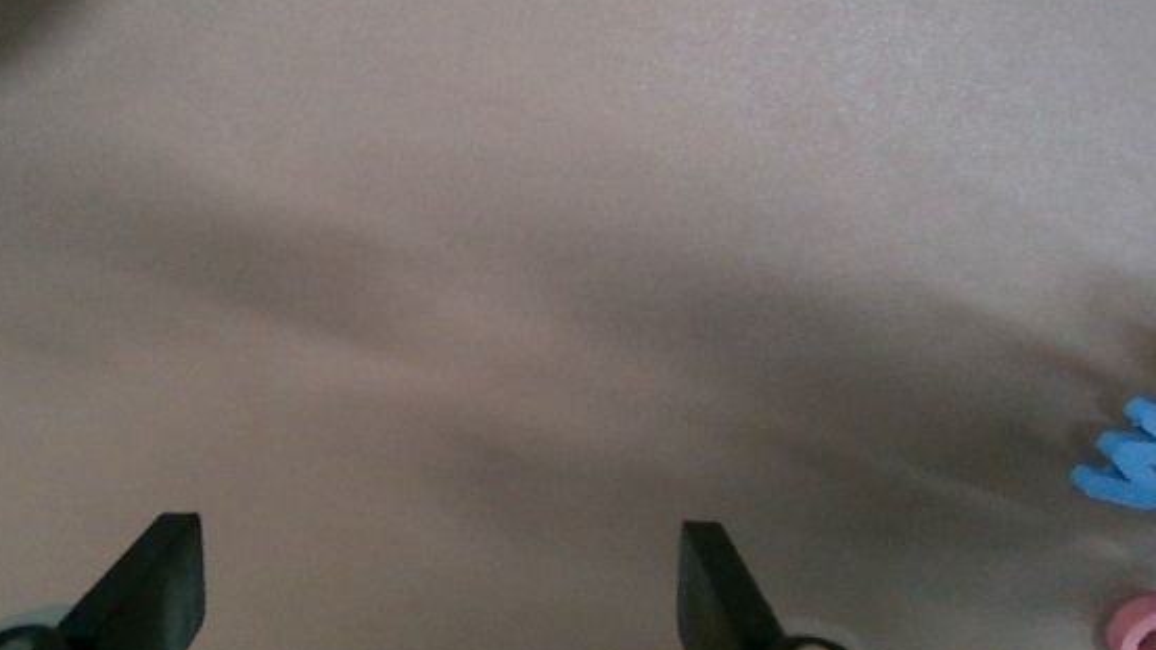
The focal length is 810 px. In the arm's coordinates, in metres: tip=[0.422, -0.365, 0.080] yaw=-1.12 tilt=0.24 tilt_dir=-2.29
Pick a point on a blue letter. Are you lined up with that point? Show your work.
Blue letter: pixel (1123, 456)
Where the gripper would land: (431, 369)
Offset right in the image ≈ 0.236 m
Offset up in the image ≈ -0.045 m
Image right, in the arm's axes = (cos(yaw), sin(yaw)) = (cos(-1.12), sin(-1.12)) = (0.436, -0.900)
Image up, in the arm's axes = (-sin(yaw), cos(yaw)) = (0.900, 0.436)
Move = offset right × image right + offset up × image up = 0.236 × (0.436, -0.900) + (-0.045) × (0.900, 0.436) = (0.062, -0.232) m
Target = tip + move = (0.422, -0.365) + (0.062, -0.232) = (0.484, -0.597) m
Distance to move = √(0.062² + (-0.232)²) = 0.240 m
Lined up (within 0.02 m)? 0.240 ≥ 0.02, so no
